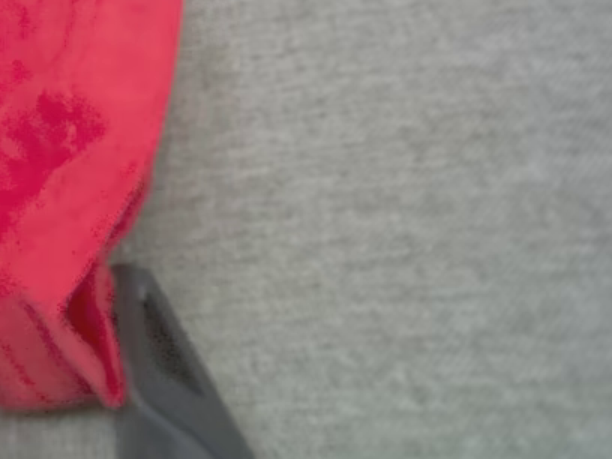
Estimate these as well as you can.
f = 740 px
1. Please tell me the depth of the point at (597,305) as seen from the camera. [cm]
10.2
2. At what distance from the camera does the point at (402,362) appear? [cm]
9.6
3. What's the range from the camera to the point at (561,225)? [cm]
10.7
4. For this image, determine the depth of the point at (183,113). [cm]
11.1
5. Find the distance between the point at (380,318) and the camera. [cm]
9.8
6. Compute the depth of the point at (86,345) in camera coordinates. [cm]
8.4
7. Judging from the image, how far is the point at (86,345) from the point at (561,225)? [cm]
6.1
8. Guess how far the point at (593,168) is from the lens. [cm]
11.1
